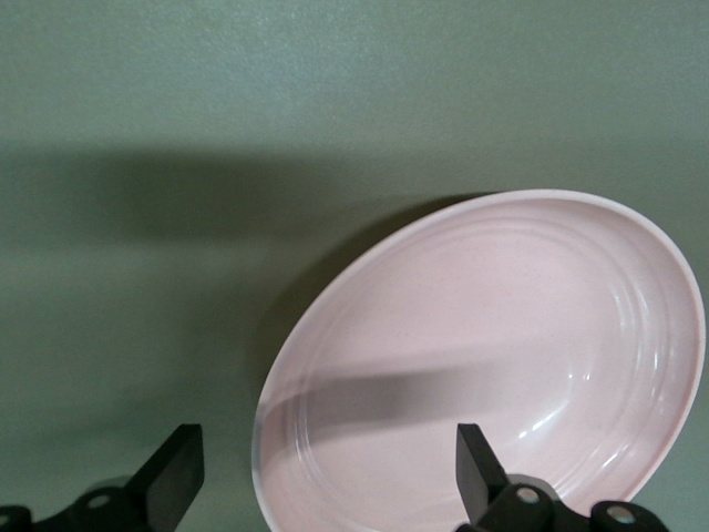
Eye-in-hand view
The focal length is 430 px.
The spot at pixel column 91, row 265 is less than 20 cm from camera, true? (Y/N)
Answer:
Y.
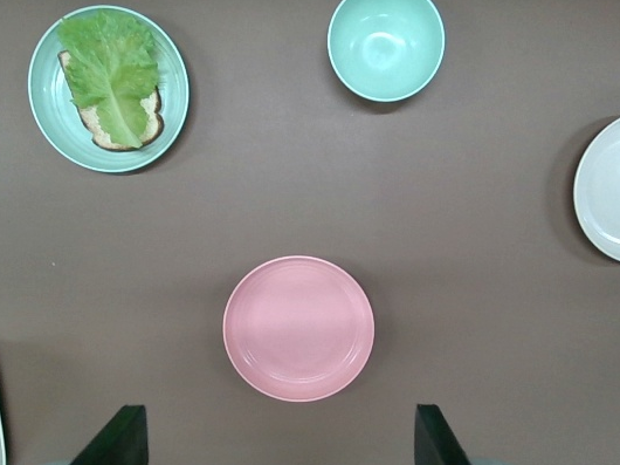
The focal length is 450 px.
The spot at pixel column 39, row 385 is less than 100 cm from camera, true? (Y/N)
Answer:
Y.
